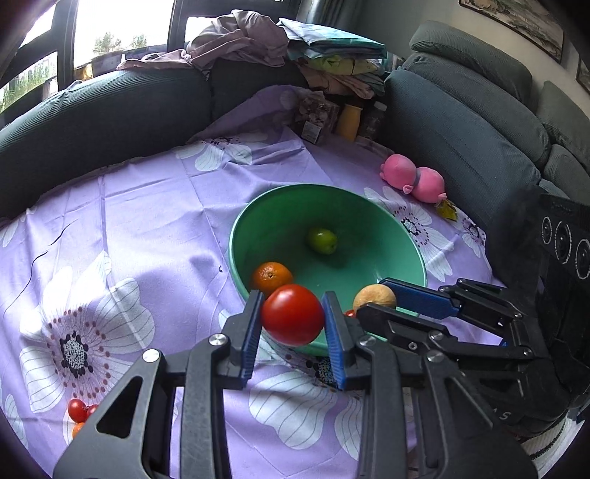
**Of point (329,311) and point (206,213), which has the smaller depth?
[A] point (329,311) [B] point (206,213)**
A

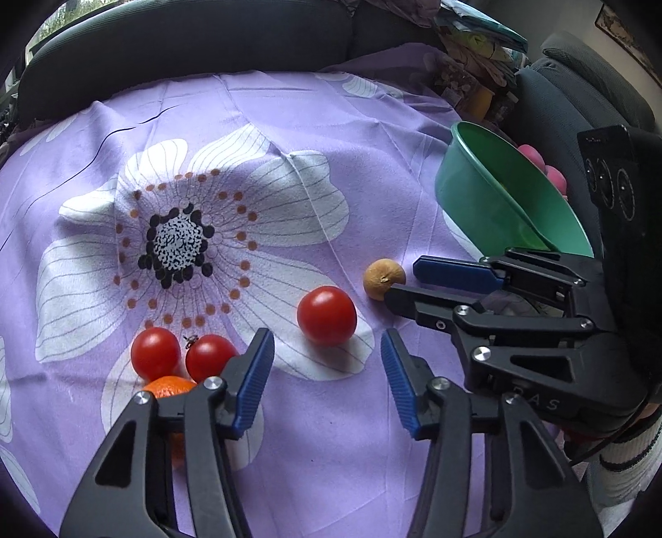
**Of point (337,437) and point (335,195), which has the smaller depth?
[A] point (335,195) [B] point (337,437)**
B

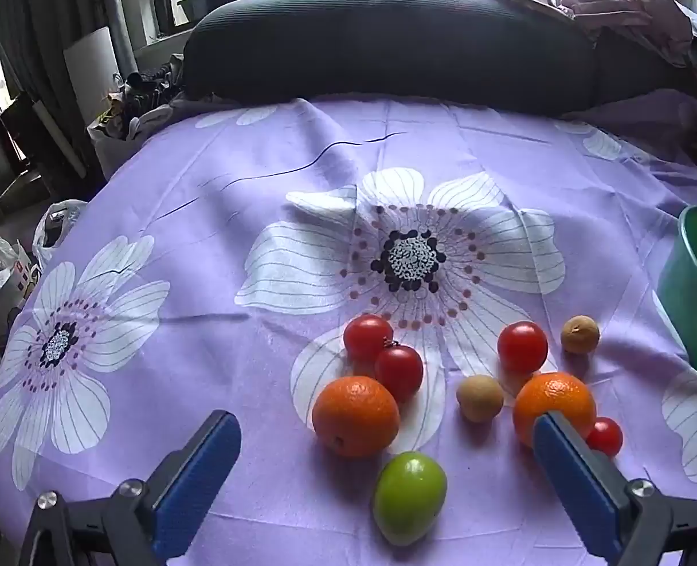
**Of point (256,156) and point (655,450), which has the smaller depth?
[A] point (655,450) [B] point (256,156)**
A

